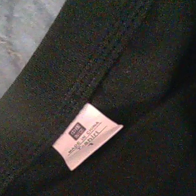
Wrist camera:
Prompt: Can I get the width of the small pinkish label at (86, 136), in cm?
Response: Around 1.3 centimeters

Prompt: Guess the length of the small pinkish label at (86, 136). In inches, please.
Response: Around 0.8 inches

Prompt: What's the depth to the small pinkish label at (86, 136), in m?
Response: Around 0.087 meters

